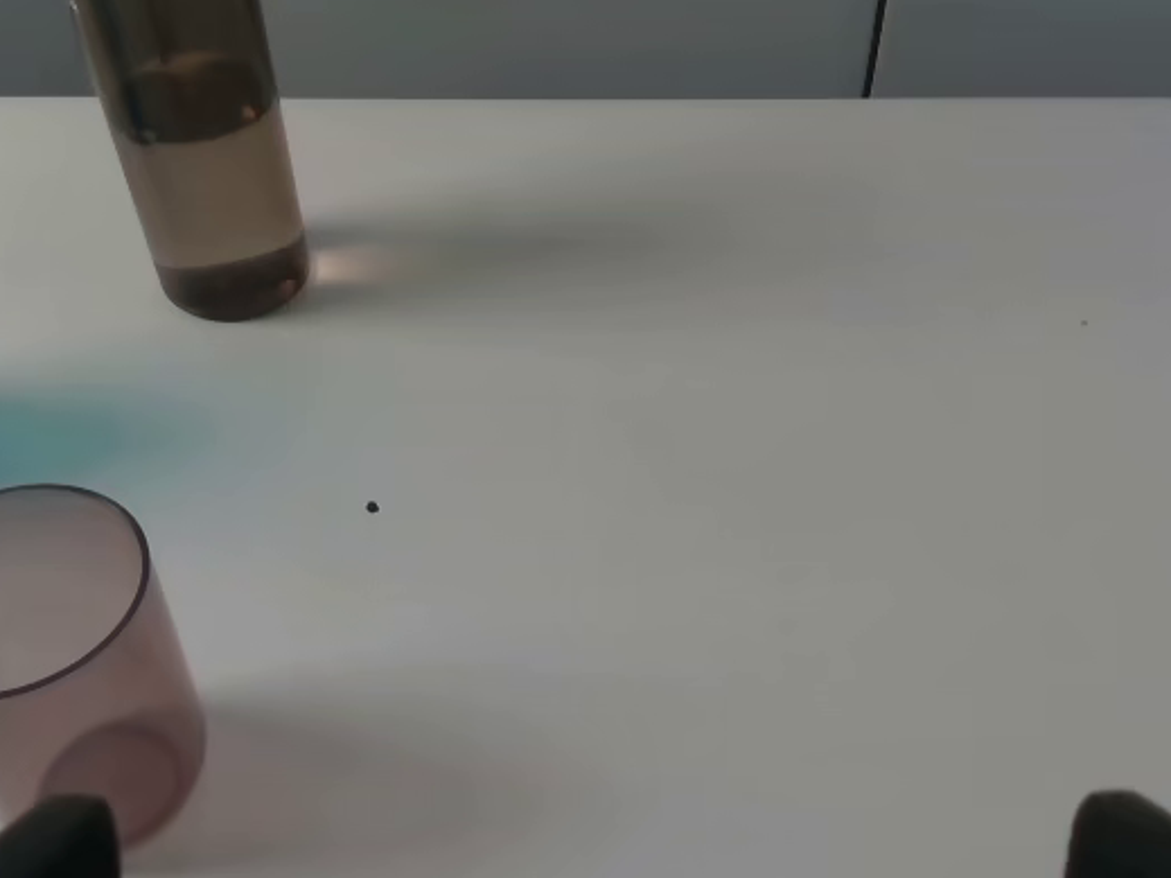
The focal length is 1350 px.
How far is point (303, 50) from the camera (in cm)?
77.7
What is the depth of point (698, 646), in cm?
43.0
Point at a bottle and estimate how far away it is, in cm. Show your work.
Location: (206, 145)
Endpoints: (114, 137), (278, 106)
Size in the image = sqrt((278 - 114)^2 + (137 - 106)^2) = 167 px
True size: about 6.1 cm
Depth = focal length * true size / size in the image = 1350 * 6.1 / 167 = 49.3 cm
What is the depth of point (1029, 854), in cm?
37.9
